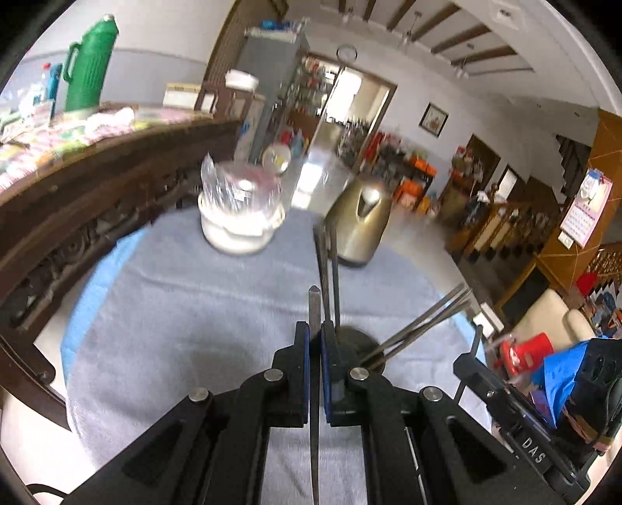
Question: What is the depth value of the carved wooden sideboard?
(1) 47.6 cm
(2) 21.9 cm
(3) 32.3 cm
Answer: (3)

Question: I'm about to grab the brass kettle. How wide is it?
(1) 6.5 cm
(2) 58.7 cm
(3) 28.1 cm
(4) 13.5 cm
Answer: (4)

